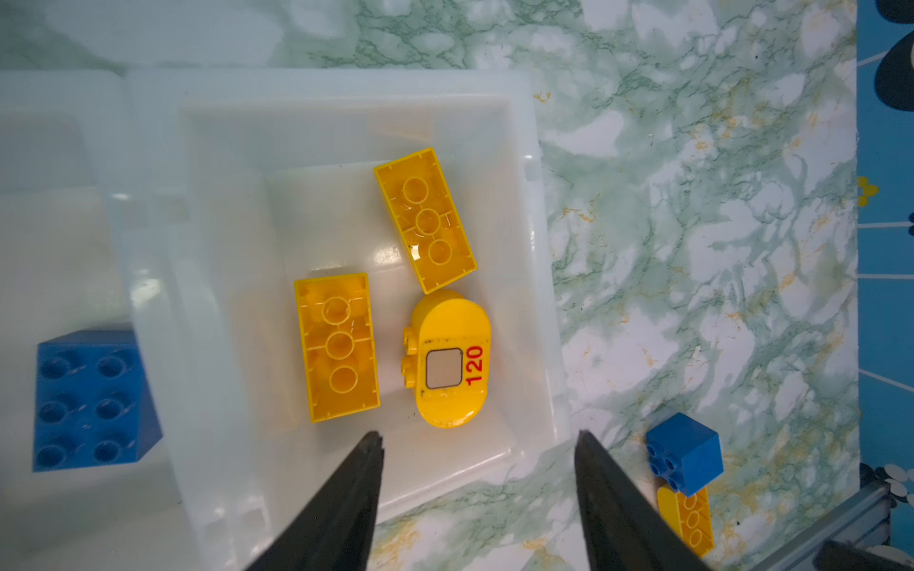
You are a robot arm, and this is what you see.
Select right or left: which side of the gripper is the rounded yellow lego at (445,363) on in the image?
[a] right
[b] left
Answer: b
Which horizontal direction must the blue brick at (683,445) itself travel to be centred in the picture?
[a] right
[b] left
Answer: b
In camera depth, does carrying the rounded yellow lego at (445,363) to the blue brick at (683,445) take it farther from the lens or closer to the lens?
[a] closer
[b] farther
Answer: b
